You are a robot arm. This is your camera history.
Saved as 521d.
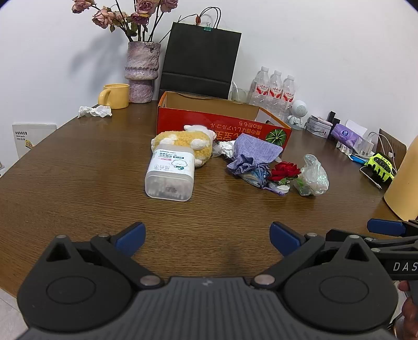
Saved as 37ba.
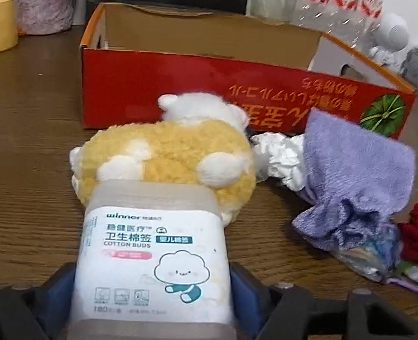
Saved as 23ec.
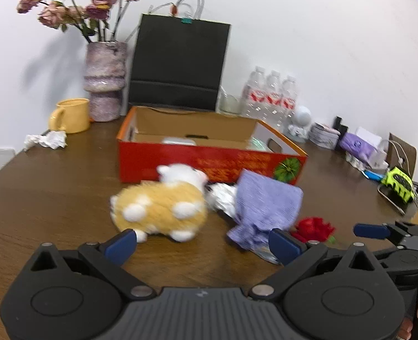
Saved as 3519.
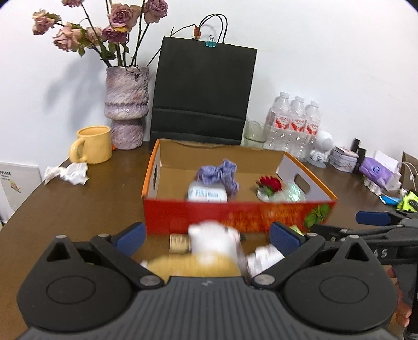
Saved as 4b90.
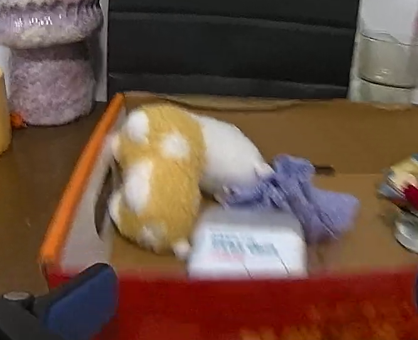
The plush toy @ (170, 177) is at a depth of 12 inches.
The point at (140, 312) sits 8 inches from the camera.
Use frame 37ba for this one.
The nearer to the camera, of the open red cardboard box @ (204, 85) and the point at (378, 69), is the open red cardboard box @ (204, 85).
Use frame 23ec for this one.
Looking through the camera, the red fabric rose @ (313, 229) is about 9 inches away.
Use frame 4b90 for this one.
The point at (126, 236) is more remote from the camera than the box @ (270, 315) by 4 inches.
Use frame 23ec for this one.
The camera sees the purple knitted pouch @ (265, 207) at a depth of 10 inches.
